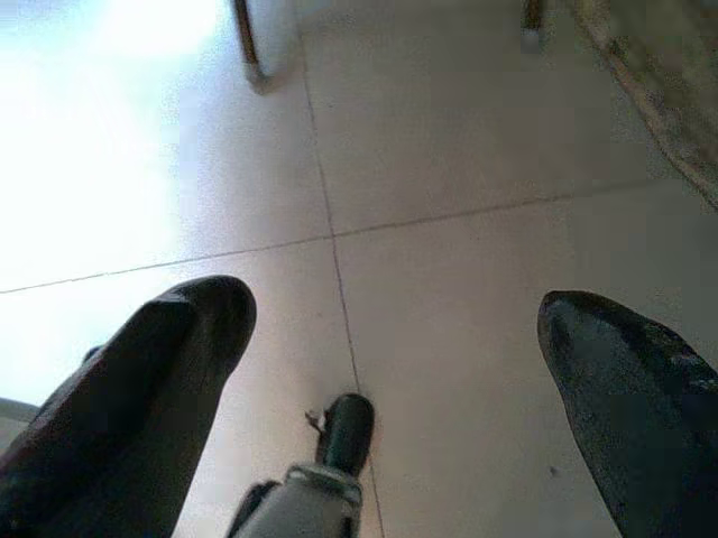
Q: The point at (209, 367) to the point at (108, 281), how far? Give it in centimetres. Say it as you would aloud.
A: sixty-six centimetres
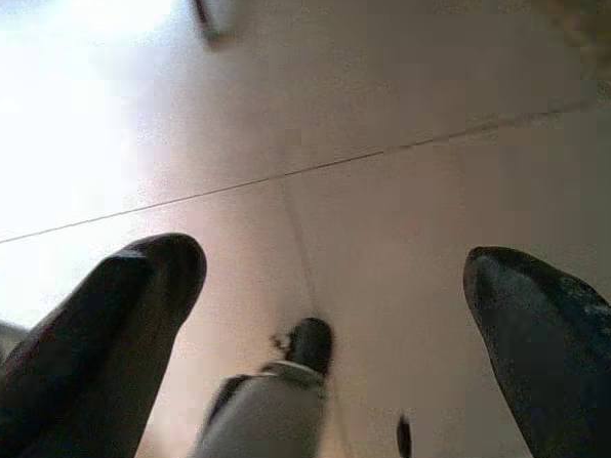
Q: The point at (327, 243) to the point at (290, 225), how far? Give it in centimetres. Say it as you would aloud.
A: six centimetres
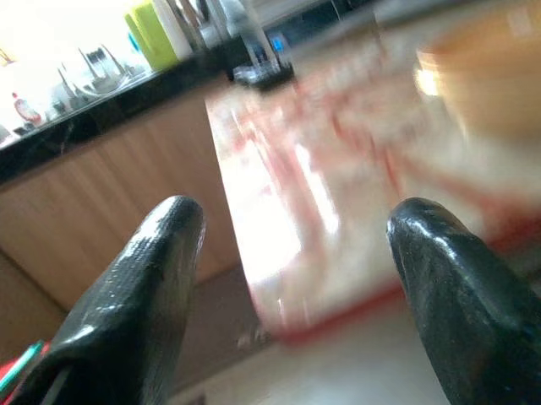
Q: The point at (330, 207) to the point at (422, 188), how far? Give it in centimetres. Say it as you would aloud.
A: six centimetres
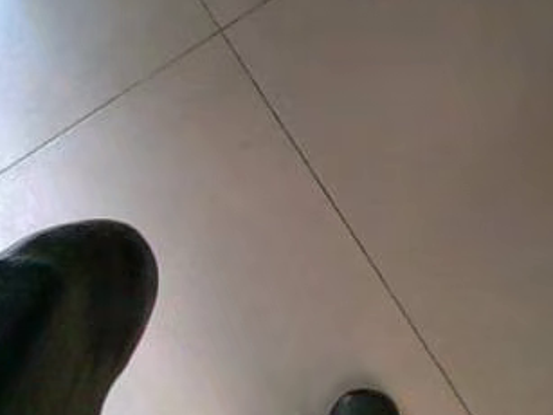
Q: The point at (290, 40) to the point at (17, 309), how far? Give it in centimetres. Say it as you would aloud.
A: sixty-three centimetres
